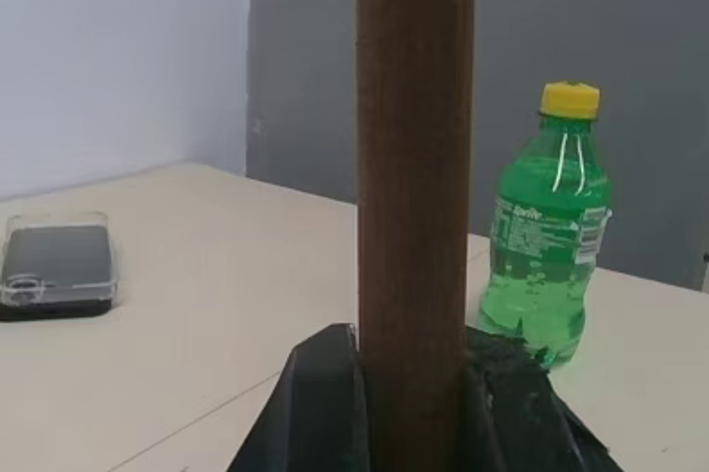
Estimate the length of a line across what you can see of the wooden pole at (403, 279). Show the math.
True size ≈ 1.1 cm
Endpoints: (359, 279), (463, 279)
Size in the image = 463 − 359 = 104 px
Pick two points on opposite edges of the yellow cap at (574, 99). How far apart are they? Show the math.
True size ≈ 2.8 cm
Endpoints: (543, 97), (599, 102)
Size in the image = √((599 − 543)² + (102 − 97)²) = 56 px
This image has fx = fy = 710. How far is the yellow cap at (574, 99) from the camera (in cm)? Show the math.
Depth = focal length × true size ÷ size in the image = 710 × 2.8 ÷ 56 = 35.5 cm
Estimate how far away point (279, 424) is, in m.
0.072
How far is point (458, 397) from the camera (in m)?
0.080
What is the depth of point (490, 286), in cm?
41.0
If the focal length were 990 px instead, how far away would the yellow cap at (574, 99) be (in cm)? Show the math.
Depth = focal length × true size ÷ size in the image = 990 × 2.8 ÷ 56 = 49.5 cm
